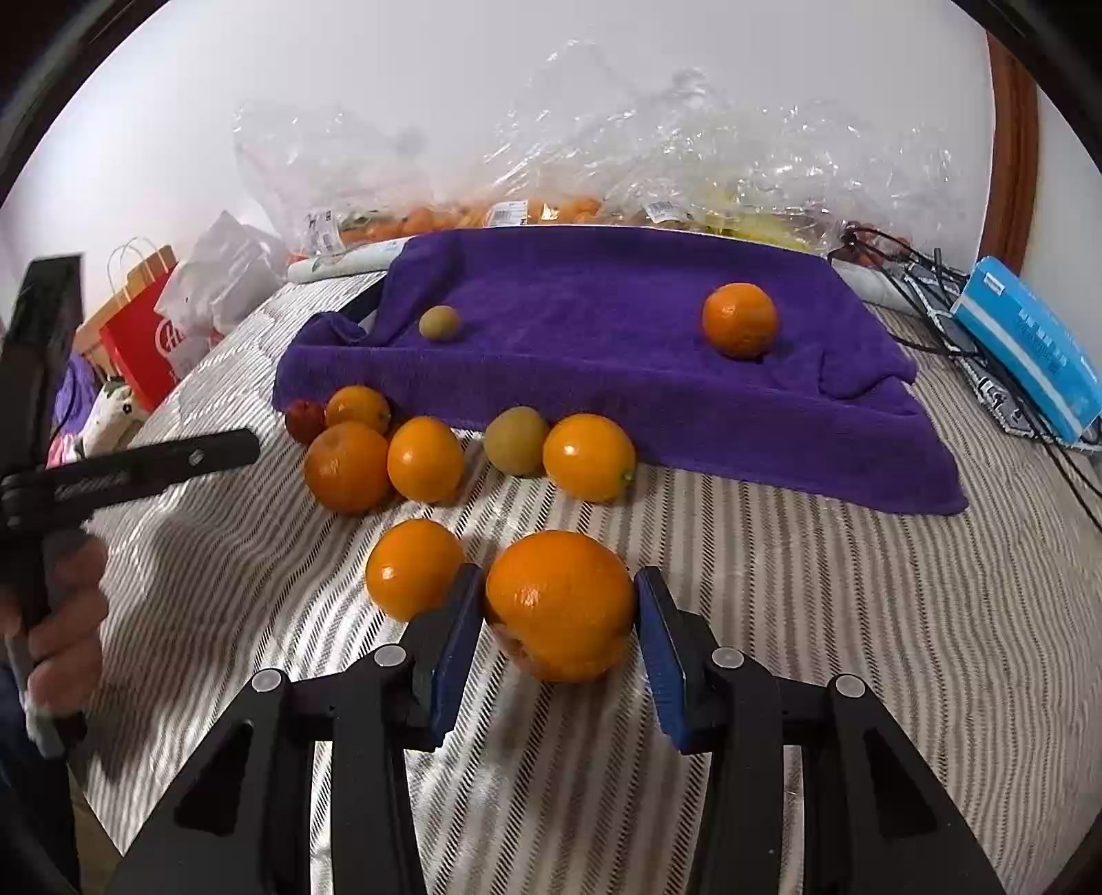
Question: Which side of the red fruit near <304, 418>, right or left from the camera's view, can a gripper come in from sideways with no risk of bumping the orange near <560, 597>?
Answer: left

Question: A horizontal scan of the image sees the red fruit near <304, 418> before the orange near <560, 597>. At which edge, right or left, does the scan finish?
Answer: right

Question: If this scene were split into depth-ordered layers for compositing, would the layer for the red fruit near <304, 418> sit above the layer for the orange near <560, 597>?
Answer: no

